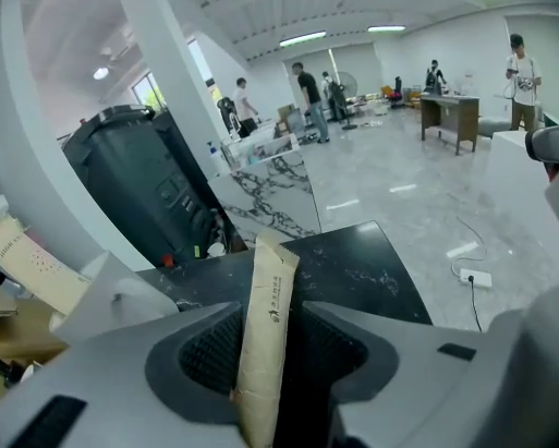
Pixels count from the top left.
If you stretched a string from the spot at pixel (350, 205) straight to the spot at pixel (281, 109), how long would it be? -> Estimated: 493.2 cm.
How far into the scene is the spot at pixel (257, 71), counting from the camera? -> Roughly 401.8 cm.
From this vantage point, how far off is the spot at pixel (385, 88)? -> Maybe 421.8 cm.
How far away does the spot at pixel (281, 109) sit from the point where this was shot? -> Close to 481.8 cm.
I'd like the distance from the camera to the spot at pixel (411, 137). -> Looks like 233.6 cm.
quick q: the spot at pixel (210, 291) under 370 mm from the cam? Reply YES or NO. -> YES.
